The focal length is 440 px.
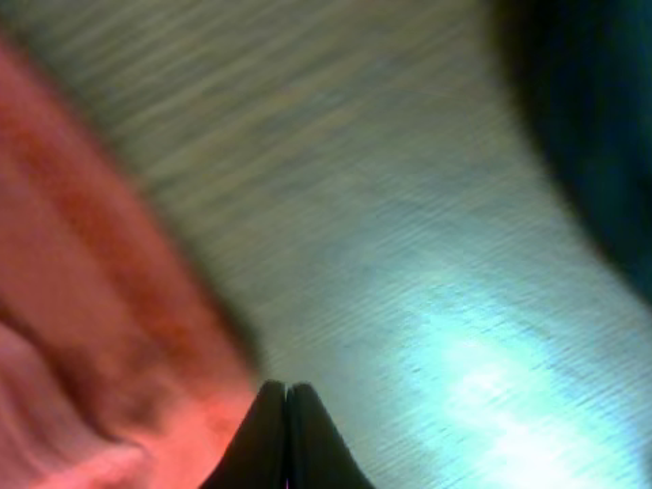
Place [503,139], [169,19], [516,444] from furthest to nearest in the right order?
1. [516,444]
2. [503,139]
3. [169,19]

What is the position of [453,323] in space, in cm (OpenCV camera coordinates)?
(3.2, 2.0, 11.4)

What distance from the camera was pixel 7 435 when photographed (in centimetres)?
9.5

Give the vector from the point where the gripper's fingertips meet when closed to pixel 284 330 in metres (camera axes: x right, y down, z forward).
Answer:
(-0.001, -0.014, 0.011)

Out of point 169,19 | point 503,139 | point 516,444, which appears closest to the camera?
point 169,19

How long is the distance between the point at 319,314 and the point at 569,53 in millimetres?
79

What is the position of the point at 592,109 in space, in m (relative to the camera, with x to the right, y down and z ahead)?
(0.059, -0.030, 0.102)

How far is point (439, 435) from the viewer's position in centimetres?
12.1

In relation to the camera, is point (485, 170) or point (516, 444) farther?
point (516, 444)

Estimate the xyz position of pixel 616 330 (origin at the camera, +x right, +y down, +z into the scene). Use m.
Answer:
(0.077, 0.023, 0.124)

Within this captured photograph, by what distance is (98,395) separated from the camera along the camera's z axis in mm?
98

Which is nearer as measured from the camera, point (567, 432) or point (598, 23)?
point (598, 23)

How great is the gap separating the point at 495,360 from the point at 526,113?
0.062m

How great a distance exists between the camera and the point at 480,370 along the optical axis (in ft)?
0.391

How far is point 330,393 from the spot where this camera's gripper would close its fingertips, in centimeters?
2.0

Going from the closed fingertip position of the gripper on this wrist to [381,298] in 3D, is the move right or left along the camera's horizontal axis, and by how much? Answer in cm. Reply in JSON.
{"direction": "right", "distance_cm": 2.2}

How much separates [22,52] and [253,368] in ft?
0.274

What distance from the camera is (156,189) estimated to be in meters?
0.091

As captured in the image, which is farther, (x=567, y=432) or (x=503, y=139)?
(x=567, y=432)

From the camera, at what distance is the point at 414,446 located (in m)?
0.121

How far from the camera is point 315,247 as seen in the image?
102 mm

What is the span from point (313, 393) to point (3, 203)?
0.074 metres

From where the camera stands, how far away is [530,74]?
10.2cm

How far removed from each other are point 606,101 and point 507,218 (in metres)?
0.032

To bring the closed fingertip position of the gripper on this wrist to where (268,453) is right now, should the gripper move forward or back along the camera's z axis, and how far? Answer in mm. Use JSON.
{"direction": "back", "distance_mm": 32}

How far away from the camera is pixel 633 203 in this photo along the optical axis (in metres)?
0.109
